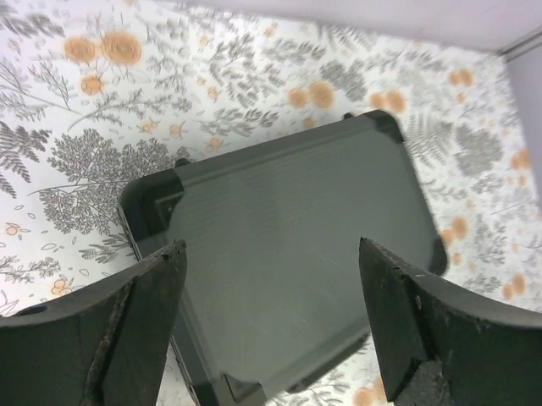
Q: Looking at this frame, how far are the fingertips from the case?
A: 0.150 m
